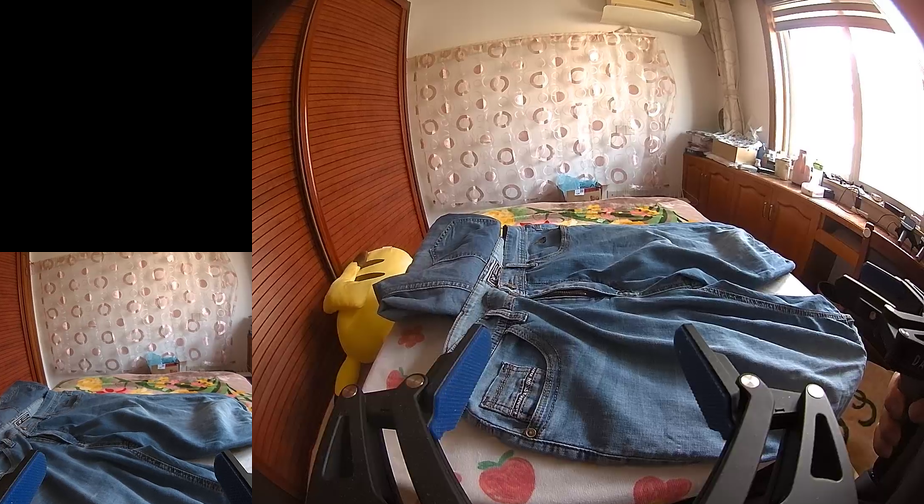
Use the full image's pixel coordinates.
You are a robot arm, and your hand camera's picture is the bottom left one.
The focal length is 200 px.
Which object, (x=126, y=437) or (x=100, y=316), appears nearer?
(x=126, y=437)

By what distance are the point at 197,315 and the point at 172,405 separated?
175.4 centimetres

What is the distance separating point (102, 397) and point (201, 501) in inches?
13.58

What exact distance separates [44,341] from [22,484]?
2430 millimetres

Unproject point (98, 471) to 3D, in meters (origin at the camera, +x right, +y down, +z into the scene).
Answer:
(-0.040, 0.134, 0.272)

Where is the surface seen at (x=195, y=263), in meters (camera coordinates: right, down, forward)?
(0.702, -1.205, 1.783)

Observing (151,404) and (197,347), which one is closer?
(151,404)

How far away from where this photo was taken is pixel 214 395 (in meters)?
0.491

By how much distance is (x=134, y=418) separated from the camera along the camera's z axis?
37.2 cm

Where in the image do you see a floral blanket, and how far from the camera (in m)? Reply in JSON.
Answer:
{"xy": [165, 381], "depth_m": 1.404}

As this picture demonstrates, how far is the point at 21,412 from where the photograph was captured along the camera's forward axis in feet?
1.474

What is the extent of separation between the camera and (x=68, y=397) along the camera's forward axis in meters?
0.555

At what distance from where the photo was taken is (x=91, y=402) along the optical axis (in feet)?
1.607

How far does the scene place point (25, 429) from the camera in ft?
1.326

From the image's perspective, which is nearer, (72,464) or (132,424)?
(72,464)

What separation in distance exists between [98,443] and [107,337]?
1910mm

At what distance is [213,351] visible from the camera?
2006mm

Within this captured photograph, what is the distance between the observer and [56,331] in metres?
2.220
